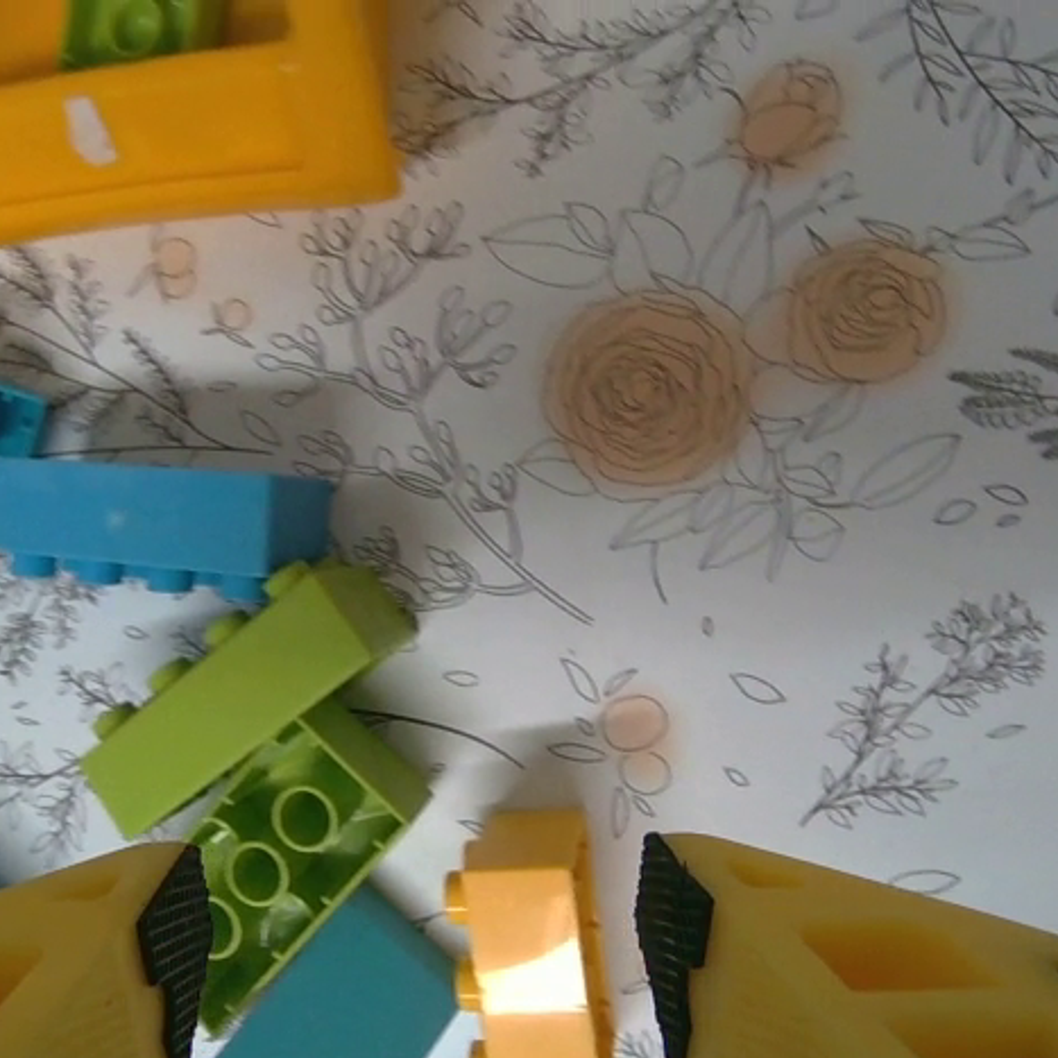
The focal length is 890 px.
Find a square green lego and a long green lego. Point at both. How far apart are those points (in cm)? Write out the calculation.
Square green lego: at (282, 846), depth: about 17.5 cm
Long green lego: at (257, 683), depth: about 16.2 cm
Difference in the image plane: about 3.5 cm
Depth difference = 17.5 - 16.2 = 1.3 cm
Straight-line distance = sqrt(difference in the image plane^2 + depth difference^2) = sqrt(3.5^2 + 1.3^2) = 3.7 cm
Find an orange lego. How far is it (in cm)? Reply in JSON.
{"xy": [529, 950], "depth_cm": 15.0}
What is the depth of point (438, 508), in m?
0.184
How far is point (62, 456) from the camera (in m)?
0.207
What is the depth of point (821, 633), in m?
0.165
